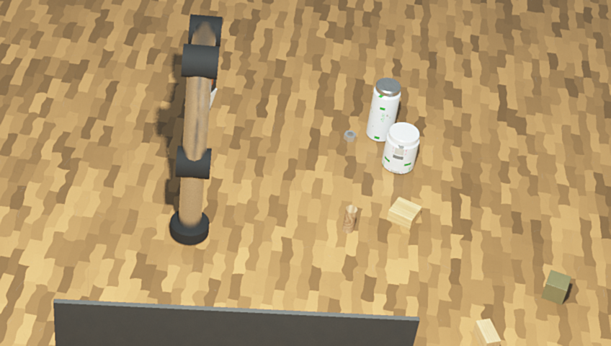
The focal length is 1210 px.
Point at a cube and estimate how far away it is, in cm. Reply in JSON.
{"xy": [556, 287], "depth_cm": 251.4}
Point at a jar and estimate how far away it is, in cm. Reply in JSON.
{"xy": [383, 108], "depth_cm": 279.5}
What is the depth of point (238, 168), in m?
2.745
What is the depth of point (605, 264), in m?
2.645
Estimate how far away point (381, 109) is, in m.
2.800
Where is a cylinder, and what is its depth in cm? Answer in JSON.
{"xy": [349, 219], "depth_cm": 259.9}
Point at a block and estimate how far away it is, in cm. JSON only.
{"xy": [404, 213], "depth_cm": 264.9}
